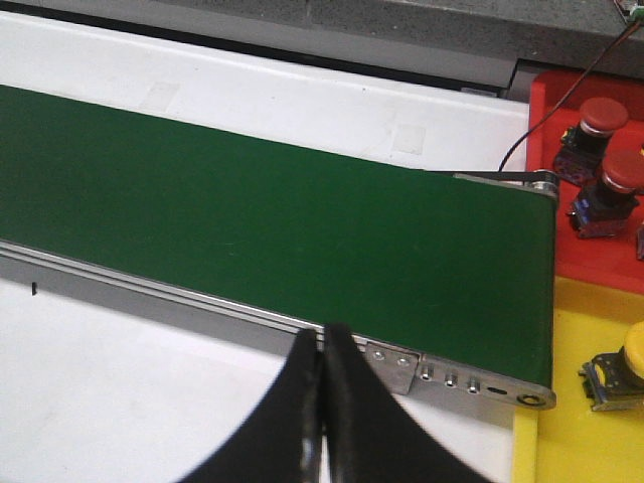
With respect to the fingers, the red cap @ x=602, y=113 is located on the right.
According to the wrist camera, the yellow tray @ x=567, y=443 sits relative to the claw's center line at 0.180 m down.
To bring the tool in line with the yellow tray @ x=567, y=443, nudge it right.
The side offset from the fingertips to the red plastic tray @ x=598, y=261 works out to 0.228 m right.
